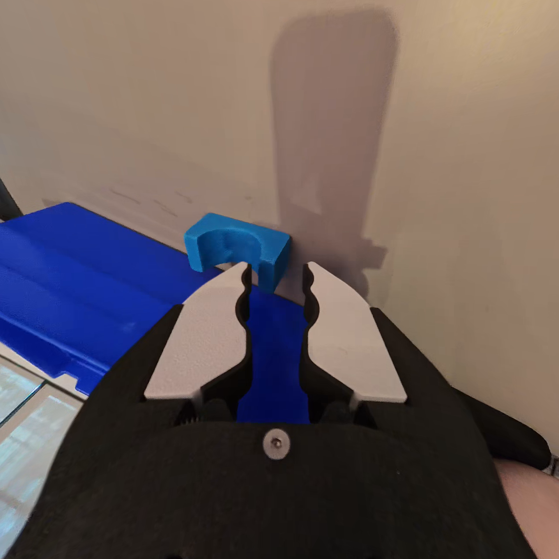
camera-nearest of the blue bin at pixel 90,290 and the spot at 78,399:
The blue bin at pixel 90,290.
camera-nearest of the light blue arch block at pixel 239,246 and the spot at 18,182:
The light blue arch block at pixel 239,246.
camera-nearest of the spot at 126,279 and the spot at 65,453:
The spot at 65,453.
